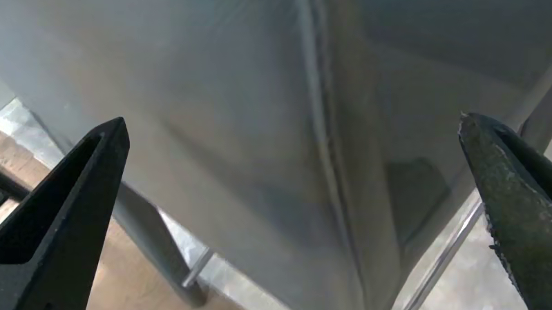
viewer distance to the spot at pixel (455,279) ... 76.2 centimeters
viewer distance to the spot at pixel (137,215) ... 58.3 centimeters
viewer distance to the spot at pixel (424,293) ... 75.7 centimeters
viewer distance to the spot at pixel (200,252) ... 87.8 centimeters
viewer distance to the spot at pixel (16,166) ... 109.7 centimeters
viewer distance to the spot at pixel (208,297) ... 82.1 centimeters
